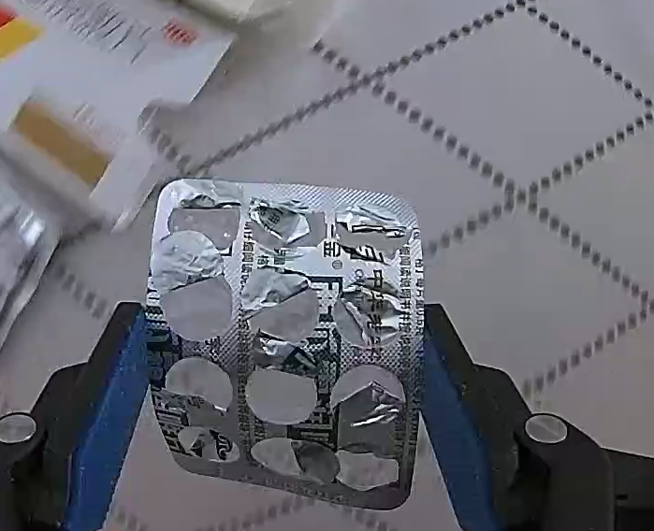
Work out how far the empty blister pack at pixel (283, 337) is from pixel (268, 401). It comes to 0.015 meters.
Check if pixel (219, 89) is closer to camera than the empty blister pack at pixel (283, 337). No.
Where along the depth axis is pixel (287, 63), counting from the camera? Approximately 0.196 meters.
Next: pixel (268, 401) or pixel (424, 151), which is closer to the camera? The nearer one is pixel (268, 401).
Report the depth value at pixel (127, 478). That's 0.203 meters.
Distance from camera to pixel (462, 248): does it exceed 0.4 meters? No.
